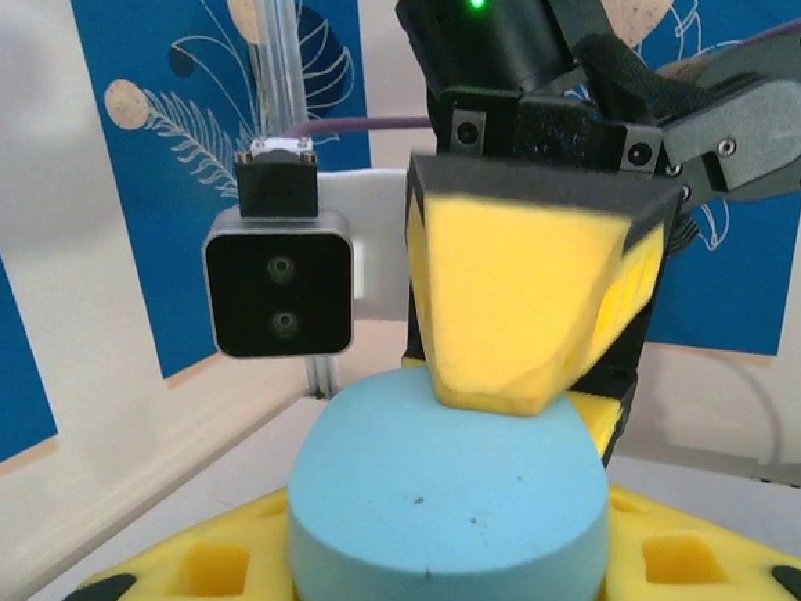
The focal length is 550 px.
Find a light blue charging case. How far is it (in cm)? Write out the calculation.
Location: (447, 525)
Edges: (289, 506), (606, 506)
Span in pixels = 606 - 289 = 317 px
Actual span: about 3.8 cm
Depth = focal length * actual span / span in pixels = 550 * 3.8 / 317 = 6.6 cm
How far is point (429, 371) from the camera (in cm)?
8.8
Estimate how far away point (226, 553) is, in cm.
7.6
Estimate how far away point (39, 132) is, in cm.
49.9
